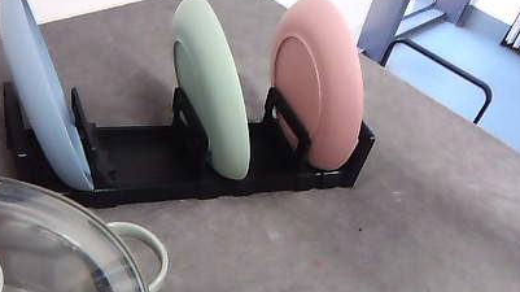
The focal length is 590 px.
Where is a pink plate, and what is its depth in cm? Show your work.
Position in the image: (317, 69)
Opposite edges: (288, 9), (353, 148)
Span in pixels = √((353 - 288)² + (148 - 9)²) = 153 px
Actual span ≈ 17.5 cm
Distance from the camera = focal length × actual span / span in pixels = 590 × 17.5 / 153 = 67.5 cm
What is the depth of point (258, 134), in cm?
78.1
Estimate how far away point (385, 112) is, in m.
0.93
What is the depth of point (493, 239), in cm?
75.8
